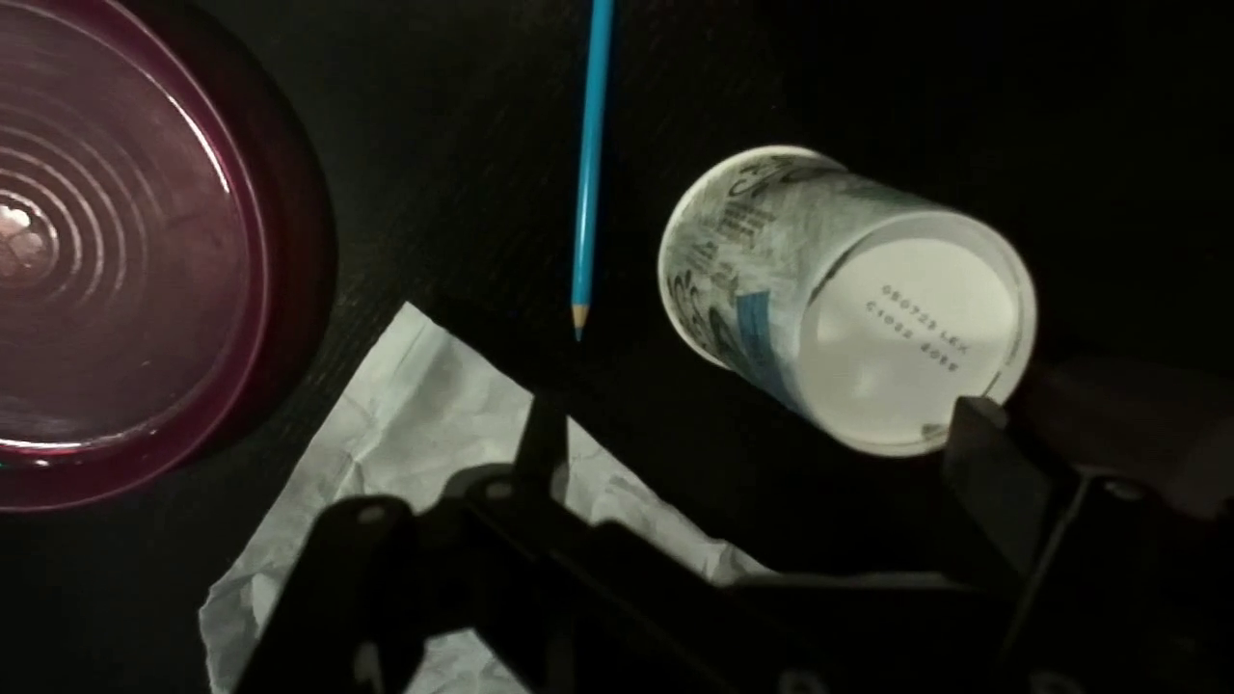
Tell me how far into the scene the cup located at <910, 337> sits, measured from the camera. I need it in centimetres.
From the viewpoint of this photo, the cup located at <910, 337> is 16.7 centimetres away.

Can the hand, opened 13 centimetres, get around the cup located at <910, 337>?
Yep.

